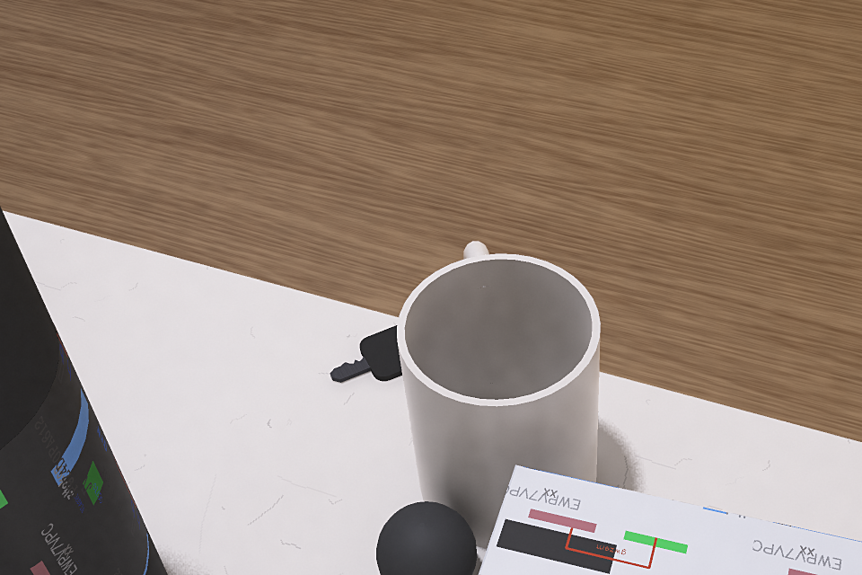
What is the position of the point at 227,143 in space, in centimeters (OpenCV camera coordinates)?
(-34.3, -24.3, 207.6)

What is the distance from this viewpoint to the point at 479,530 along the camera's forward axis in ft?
1.635

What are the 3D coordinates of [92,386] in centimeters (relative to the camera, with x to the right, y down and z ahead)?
(-16.1, 4.7, 58.6)

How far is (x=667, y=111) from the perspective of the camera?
2038 mm

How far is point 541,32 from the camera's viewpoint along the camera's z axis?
7.285 ft

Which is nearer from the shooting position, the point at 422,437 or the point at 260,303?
the point at 422,437

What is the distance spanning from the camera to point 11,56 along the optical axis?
2309mm

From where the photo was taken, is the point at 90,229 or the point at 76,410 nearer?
the point at 76,410

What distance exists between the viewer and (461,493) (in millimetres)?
484

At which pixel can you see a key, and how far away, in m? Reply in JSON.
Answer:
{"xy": [373, 358], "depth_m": 0.578}

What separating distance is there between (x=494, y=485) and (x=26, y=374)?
0.186 metres

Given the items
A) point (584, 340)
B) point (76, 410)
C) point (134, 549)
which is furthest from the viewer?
point (584, 340)

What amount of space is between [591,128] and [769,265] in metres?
0.404

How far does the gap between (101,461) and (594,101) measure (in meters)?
1.734

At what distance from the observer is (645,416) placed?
0.547m

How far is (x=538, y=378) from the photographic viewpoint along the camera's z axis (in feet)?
1.754

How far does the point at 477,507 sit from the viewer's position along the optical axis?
0.486 m

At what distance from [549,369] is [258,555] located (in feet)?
0.477
